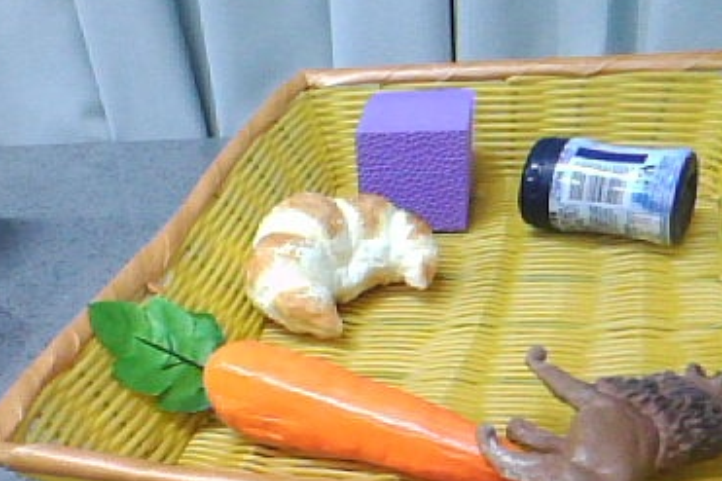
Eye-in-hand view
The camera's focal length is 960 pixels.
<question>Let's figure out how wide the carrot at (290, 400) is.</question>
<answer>3.2 cm.</answer>
